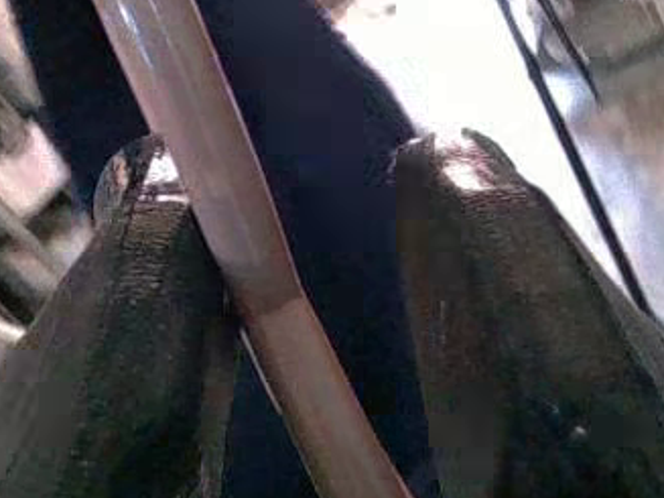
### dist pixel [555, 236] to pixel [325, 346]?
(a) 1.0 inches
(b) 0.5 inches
(a) 1.0 inches

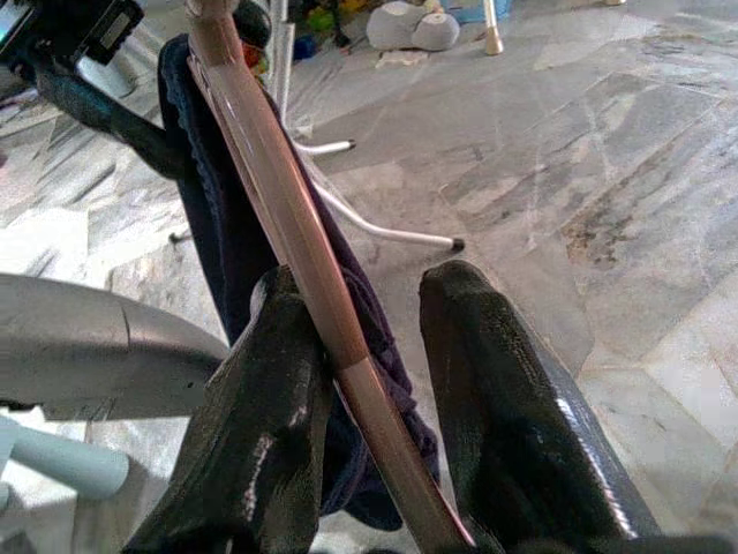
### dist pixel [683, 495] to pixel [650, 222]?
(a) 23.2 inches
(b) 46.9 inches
(a) 23.2 inches

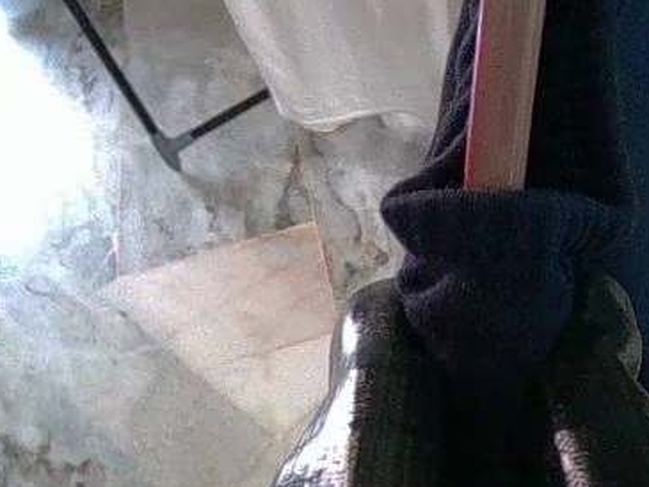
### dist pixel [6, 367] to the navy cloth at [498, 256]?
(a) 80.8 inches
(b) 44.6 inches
(b) 44.6 inches

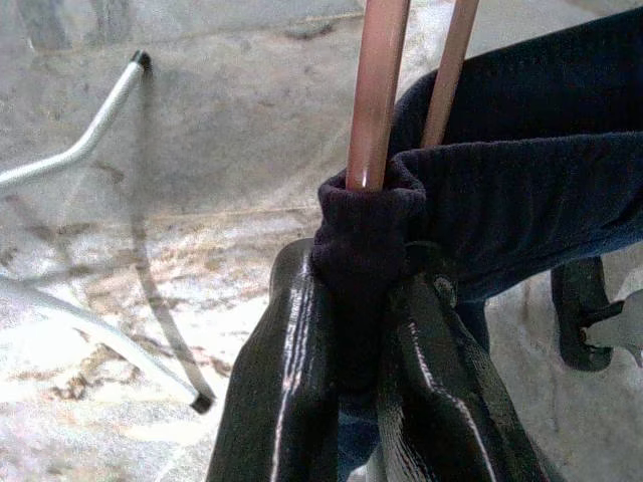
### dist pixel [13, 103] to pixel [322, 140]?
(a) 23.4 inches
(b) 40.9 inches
(a) 23.4 inches

